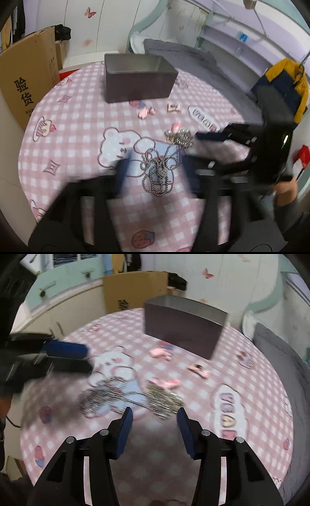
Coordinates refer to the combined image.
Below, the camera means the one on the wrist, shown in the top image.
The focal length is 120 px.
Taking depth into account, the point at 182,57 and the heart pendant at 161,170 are 49.8 inches apart.
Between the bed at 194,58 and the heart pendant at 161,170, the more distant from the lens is the bed.
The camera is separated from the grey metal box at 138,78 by 7.9 inches.
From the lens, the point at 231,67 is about 51.6 inches away.
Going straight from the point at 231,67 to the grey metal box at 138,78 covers 66.3 inches.
